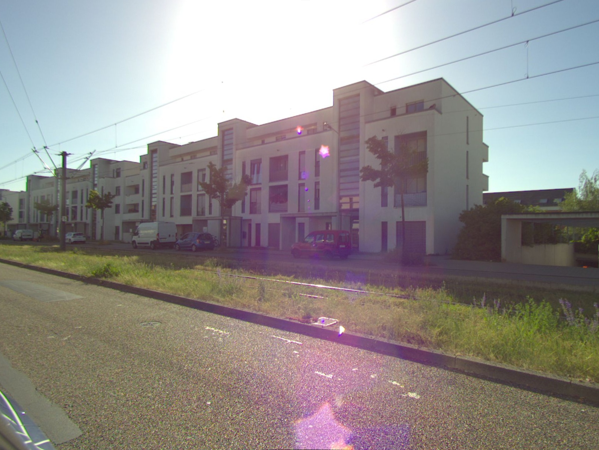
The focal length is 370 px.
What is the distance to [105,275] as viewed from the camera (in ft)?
35.6

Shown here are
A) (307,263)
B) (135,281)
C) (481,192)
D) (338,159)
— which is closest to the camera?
(135,281)

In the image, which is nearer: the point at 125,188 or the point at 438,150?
the point at 438,150

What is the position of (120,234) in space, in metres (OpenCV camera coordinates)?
(-28.03, 1.41, 59.28)

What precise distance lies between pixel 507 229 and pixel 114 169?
2336 inches

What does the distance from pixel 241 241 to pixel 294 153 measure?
9.47 meters

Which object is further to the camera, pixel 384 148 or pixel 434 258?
pixel 434 258

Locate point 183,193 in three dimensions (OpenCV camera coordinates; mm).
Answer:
(-14155, -3762, 45874)

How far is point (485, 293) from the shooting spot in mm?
8907

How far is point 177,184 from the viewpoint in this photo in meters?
46.4

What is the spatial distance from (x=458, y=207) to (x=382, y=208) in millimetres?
6317

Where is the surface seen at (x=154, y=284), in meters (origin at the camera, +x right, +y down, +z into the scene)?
(-3.38, 1.34, 8.80)

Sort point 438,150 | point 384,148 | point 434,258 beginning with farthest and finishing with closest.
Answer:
point 438,150
point 434,258
point 384,148

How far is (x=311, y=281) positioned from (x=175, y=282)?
4015 mm

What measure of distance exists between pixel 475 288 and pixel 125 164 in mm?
59920

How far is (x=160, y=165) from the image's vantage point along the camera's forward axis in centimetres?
4965

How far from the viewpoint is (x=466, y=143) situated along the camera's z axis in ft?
101

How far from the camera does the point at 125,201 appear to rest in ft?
195

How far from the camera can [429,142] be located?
1005 inches

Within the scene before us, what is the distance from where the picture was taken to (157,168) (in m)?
49.5

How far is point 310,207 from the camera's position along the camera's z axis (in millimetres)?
32481

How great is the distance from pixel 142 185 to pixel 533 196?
212 ft

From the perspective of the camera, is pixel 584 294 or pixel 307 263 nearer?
pixel 584 294
